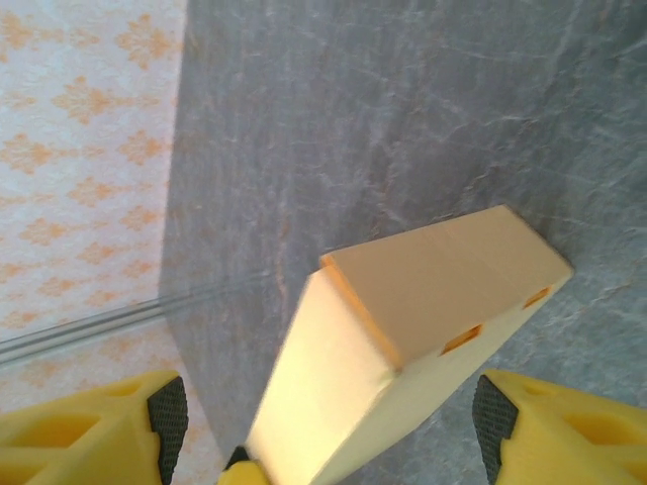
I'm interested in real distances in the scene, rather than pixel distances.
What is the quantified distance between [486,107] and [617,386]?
126 mm

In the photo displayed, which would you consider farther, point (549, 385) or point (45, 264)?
point (45, 264)

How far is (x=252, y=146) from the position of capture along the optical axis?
0.348 meters

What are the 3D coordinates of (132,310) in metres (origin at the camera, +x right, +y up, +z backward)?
(-0.396, -0.146, -0.800)

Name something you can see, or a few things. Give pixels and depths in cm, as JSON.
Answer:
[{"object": "flowered wall", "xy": [71, 152], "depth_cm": 46.8}, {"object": "paper box", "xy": [404, 303], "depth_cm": 11.6}]

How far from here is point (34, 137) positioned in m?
0.434

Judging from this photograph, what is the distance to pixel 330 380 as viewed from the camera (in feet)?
0.415

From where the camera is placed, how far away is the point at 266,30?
295 mm

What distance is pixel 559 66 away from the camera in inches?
5.81

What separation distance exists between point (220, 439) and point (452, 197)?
0.607 metres

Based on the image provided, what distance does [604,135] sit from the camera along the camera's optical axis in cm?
14.1

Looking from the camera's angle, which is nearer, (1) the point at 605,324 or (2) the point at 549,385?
(2) the point at 549,385

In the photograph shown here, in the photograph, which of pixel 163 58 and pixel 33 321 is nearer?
pixel 163 58

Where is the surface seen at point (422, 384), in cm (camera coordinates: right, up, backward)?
(3.3, -5.0, -13.7)

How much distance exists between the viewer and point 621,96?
135 millimetres

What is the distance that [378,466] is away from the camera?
0.976 feet

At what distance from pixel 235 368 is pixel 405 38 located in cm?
43.7

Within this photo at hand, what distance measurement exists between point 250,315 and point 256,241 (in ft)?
0.314
